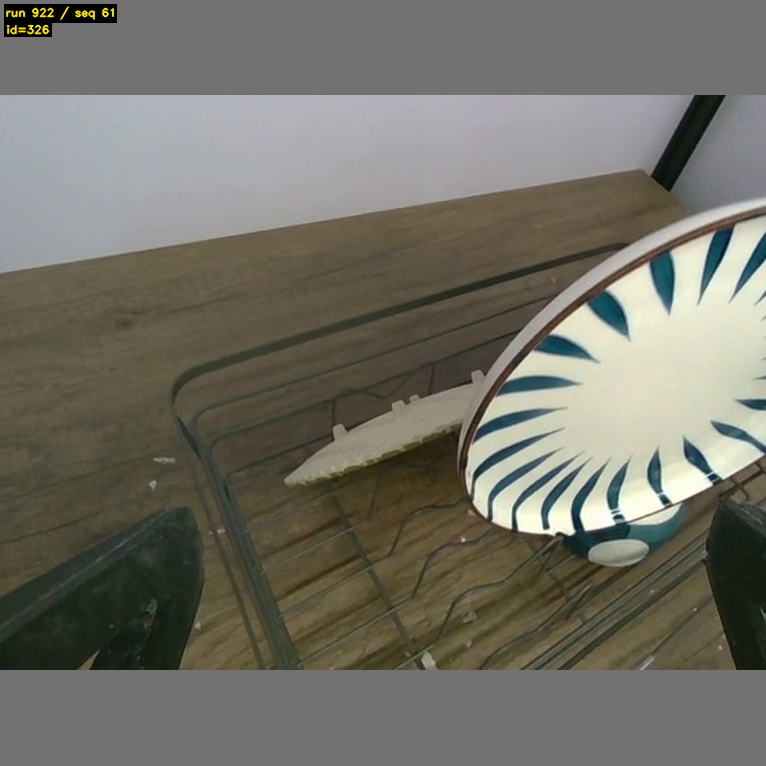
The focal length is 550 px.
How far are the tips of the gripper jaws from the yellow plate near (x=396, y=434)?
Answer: 20.2 cm
